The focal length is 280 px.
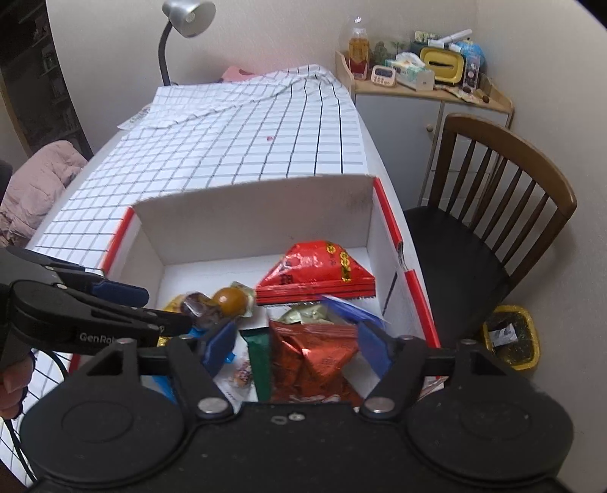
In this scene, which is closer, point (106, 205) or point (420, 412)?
point (420, 412)

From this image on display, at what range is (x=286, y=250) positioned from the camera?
353 millimetres

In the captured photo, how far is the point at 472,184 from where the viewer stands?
0.714 meters

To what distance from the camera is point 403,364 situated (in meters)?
0.076

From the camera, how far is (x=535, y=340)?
64.7 cm

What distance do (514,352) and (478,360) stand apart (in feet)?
3.190

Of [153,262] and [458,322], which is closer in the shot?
[153,262]

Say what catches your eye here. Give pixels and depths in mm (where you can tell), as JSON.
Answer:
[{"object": "brown foil packet", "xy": [315, 357], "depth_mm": 183}, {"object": "black cable", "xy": [17, 446]}]

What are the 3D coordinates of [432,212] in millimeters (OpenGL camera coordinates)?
(435, 150, -838)

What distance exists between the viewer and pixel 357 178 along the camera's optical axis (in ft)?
0.909

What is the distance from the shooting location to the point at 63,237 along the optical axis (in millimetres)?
427

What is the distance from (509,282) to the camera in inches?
25.79

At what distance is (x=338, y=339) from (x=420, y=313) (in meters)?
0.060

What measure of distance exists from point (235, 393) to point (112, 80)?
1.358 meters

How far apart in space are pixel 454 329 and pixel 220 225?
561mm

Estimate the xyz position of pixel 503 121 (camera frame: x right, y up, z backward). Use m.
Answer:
(0.730, 0.487, -0.715)

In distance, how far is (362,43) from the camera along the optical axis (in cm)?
68.9
